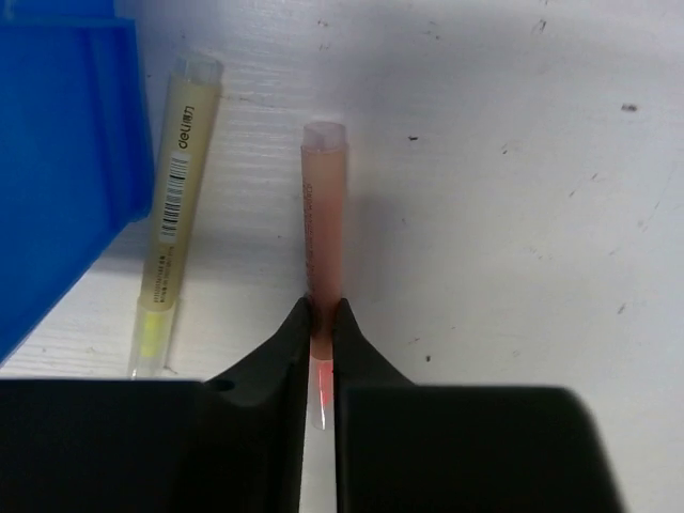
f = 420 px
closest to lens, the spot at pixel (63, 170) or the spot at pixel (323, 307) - The spot at pixel (63, 170)
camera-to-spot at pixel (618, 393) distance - 17.5cm
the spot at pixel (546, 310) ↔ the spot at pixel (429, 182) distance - 6.9cm
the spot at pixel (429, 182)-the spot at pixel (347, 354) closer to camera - The spot at pixel (347, 354)
